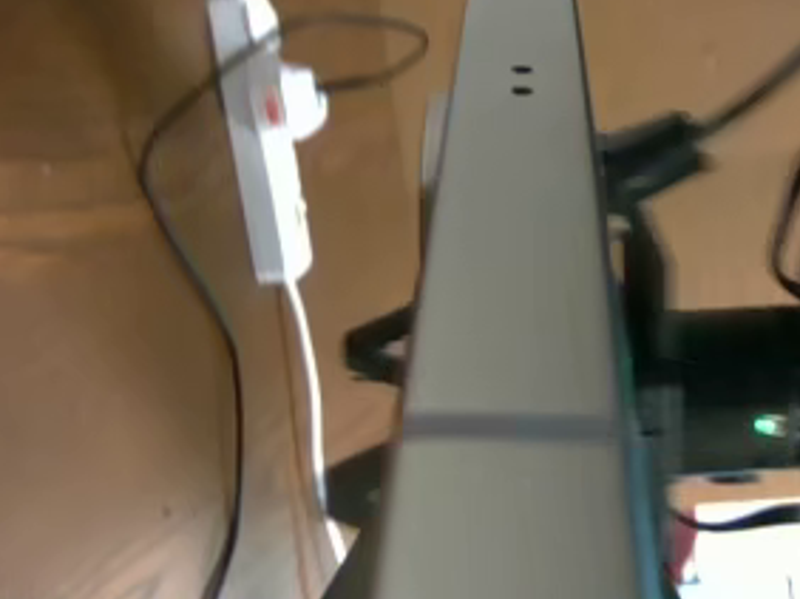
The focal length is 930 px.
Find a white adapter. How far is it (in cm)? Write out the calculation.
Pixel: (273, 100)
Opposite edges: (230, 141), (322, 124)
Span in the image = sqrt((322 - 230)^2 + (141 - 124)^2) = 94 px
Actual span: about 6.5 cm
Depth = focal length * actual span / span in the image = 930 * 6.5 / 94 = 64.3 cm
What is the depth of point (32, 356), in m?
0.423
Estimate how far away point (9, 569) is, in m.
0.393
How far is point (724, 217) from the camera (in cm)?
103.0
